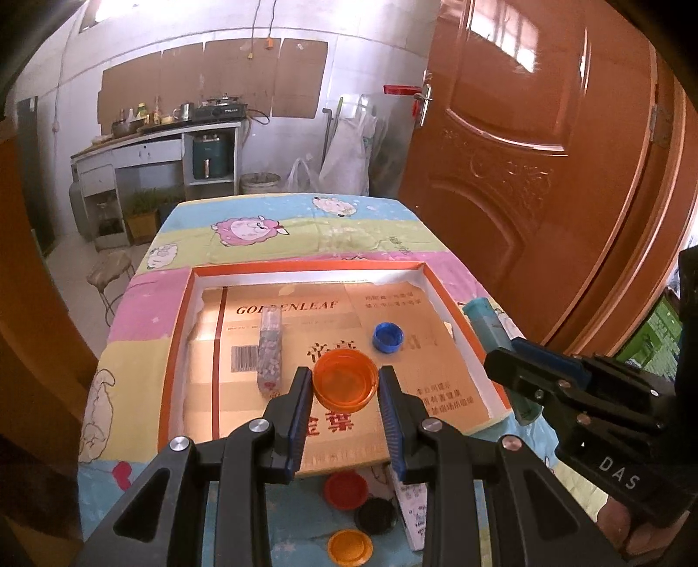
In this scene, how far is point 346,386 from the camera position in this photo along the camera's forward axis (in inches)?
4.63

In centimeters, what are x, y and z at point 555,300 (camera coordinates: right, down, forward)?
(47.2, -1.0, 47.4)

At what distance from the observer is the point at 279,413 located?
0.087 metres

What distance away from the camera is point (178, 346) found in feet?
0.681

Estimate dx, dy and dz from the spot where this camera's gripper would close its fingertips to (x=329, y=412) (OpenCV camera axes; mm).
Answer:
(-14, 54, 80)

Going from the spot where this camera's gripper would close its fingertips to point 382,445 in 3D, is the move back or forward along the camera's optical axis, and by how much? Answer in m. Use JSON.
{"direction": "forward", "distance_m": 0.065}

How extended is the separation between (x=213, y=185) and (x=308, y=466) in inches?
66.57

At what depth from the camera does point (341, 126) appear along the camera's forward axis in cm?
132.6

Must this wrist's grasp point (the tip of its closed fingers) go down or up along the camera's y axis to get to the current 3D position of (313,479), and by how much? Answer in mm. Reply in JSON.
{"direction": "down", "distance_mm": 94}

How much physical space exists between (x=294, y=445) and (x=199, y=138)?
1754 mm

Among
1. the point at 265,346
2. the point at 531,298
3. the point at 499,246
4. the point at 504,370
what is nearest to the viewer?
the point at 504,370

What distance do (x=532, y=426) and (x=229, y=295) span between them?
374 mm

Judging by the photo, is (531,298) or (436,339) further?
(531,298)

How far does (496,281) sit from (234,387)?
2.230ft

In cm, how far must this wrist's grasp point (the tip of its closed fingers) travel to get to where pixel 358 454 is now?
10.0

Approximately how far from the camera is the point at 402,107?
131.2cm

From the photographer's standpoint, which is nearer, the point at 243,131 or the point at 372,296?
the point at 372,296

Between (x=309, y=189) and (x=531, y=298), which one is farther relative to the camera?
(x=309, y=189)

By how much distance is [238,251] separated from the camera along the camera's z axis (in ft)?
1.197

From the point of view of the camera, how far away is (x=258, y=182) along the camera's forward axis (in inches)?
62.00

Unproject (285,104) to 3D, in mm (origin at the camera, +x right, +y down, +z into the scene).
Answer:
(-438, -1432, 1485)

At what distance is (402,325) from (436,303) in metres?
0.062

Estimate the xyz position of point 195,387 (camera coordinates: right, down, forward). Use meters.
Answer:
(-0.133, 0.072, 0.200)

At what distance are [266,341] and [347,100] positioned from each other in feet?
6.828

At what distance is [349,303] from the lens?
1.020 ft

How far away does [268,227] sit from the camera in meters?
0.431

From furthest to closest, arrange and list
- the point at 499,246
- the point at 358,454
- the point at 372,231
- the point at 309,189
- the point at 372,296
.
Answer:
the point at 309,189 → the point at 499,246 → the point at 372,231 → the point at 372,296 → the point at 358,454
